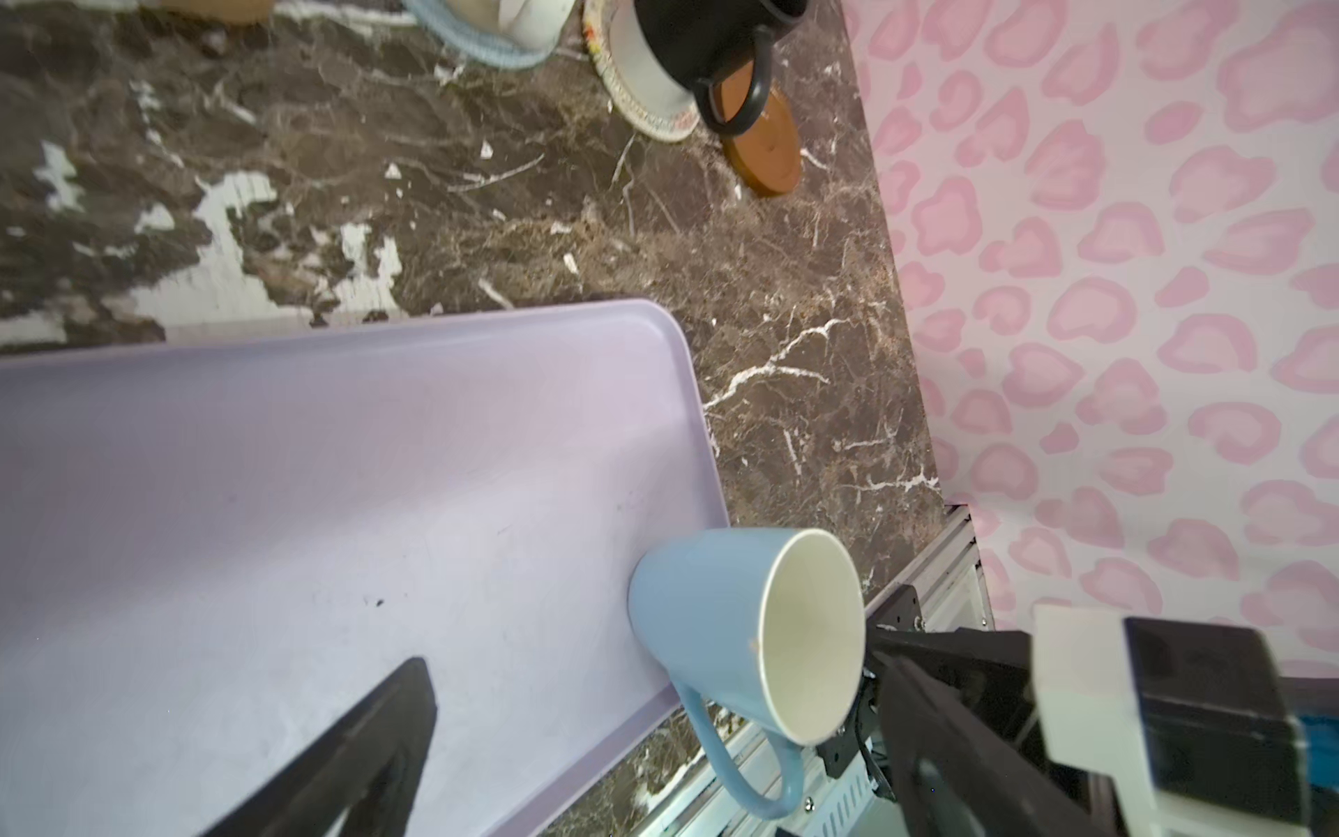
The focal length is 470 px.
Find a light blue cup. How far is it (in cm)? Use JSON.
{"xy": [746, 605], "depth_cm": 19.1}
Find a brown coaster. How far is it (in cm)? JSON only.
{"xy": [764, 149], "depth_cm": 40.6}
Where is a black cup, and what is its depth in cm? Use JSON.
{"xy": [704, 36], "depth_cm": 26.8}
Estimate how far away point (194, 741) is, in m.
0.155
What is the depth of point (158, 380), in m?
0.160
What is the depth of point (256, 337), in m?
0.174
